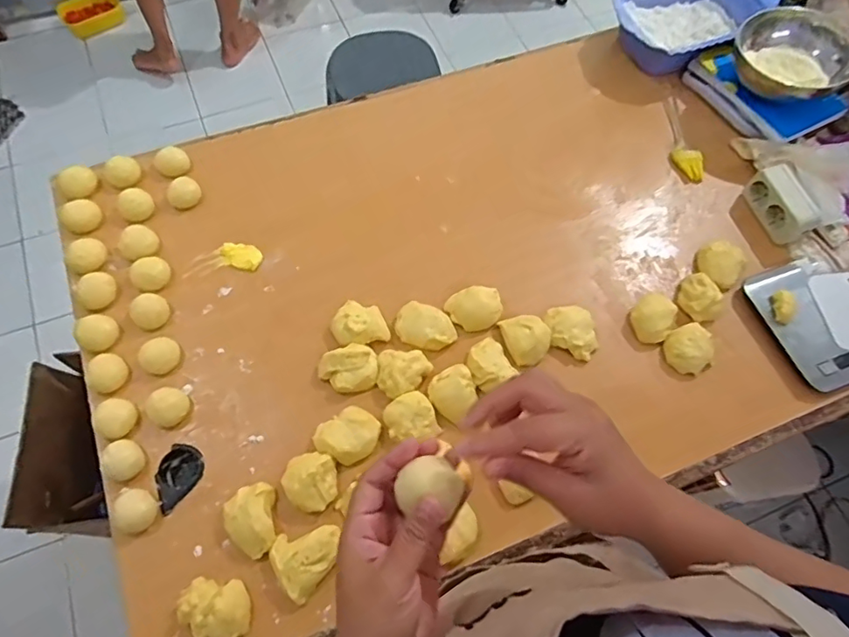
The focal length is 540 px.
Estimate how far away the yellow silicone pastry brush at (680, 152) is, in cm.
84.6
